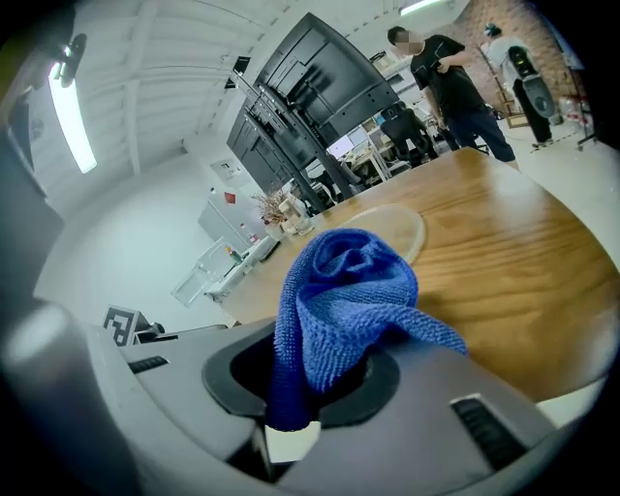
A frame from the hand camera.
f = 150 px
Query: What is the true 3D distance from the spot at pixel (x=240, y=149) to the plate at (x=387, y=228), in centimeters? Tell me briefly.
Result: approx 135.9 cm
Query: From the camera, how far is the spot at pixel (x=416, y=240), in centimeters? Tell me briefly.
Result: 18.9 cm, roughly.
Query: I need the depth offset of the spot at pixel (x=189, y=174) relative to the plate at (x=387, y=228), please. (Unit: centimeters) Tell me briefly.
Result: By about 154.0 cm.
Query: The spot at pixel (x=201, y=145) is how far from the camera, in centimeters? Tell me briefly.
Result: Close to 194.7 cm.
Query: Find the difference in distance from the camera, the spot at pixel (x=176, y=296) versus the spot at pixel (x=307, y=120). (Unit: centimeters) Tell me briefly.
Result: Depth difference is 42.6 cm.
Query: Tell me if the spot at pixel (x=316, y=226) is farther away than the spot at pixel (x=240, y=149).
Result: No
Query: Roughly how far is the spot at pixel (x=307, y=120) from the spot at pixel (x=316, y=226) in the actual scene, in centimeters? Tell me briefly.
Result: That's roughly 63.1 cm.
